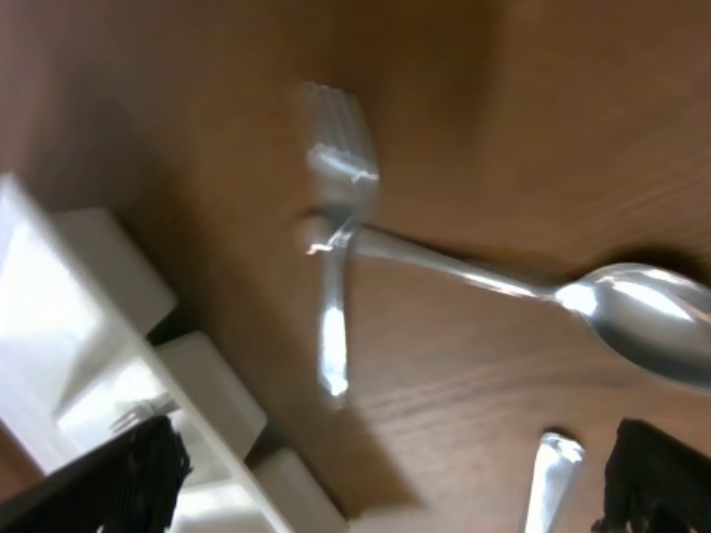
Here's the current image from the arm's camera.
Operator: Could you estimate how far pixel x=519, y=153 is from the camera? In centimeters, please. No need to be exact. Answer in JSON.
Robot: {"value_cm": 16}
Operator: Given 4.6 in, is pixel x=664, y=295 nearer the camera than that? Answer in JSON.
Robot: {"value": false}
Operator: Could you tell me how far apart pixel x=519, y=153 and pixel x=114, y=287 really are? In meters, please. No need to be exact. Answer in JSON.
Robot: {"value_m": 0.27}
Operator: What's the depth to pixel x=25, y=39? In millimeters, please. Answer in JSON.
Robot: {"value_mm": 299}
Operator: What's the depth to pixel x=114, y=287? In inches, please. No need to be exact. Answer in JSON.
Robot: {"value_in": 12}
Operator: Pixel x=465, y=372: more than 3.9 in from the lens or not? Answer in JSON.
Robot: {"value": true}
